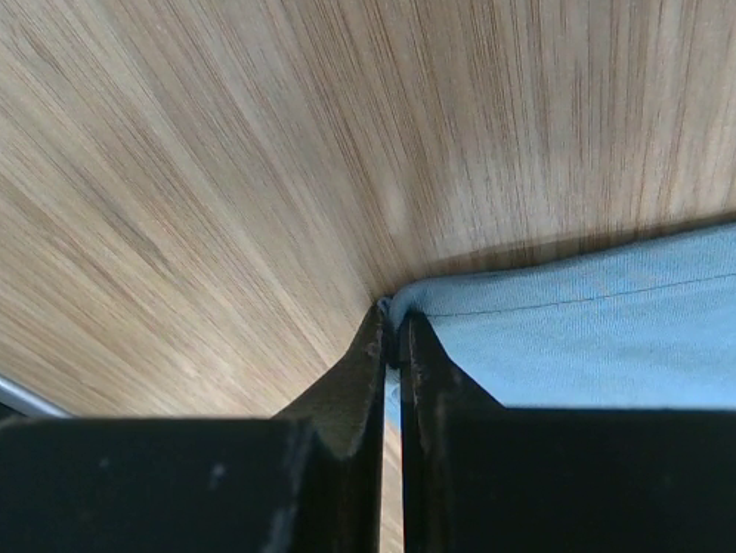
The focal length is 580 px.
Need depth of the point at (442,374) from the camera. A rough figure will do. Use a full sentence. The z-distance from the camera to the point at (442,374) is 10 cm.
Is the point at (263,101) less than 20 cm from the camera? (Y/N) Y
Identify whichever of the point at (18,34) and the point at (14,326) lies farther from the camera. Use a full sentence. Of the point at (18,34) and the point at (14,326), the one with the larger depth is the point at (14,326).
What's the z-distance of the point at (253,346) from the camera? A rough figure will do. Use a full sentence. The image puts the point at (253,346) at a depth of 16 cm.
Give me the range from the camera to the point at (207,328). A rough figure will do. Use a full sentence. As far as I can tell, the point at (207,328) is 16 cm from the camera.
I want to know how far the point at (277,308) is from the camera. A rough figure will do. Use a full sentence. The z-distance from the camera to the point at (277,308) is 15 cm.
